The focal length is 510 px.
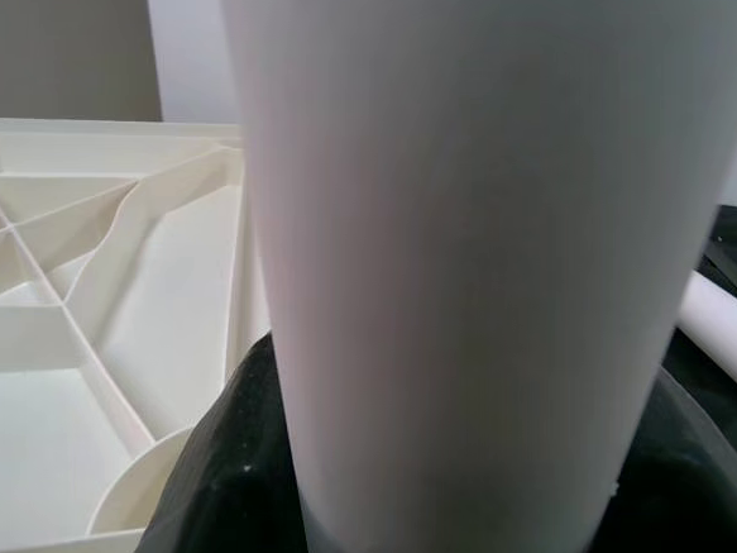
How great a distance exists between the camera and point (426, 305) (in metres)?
0.049

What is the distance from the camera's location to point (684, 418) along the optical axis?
6.4 centimetres

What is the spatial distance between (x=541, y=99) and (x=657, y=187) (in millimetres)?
15

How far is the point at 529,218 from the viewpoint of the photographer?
4.4 centimetres

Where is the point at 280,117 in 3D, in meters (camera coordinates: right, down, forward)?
(-0.008, -0.015, 0.048)

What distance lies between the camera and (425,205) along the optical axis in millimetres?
44

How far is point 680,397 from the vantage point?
6.7cm

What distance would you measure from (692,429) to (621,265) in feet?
0.094

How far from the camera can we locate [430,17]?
1.49 inches

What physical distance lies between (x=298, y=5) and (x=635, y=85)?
0.028 m

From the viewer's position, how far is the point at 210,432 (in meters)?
0.062

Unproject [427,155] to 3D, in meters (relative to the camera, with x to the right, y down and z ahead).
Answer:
(0.005, -0.010, 0.042)

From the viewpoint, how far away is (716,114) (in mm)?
44

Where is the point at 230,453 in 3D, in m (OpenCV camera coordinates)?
(-0.016, 0.020, 0.059)

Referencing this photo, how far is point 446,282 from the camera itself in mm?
47

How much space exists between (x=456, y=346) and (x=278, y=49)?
0.032 metres
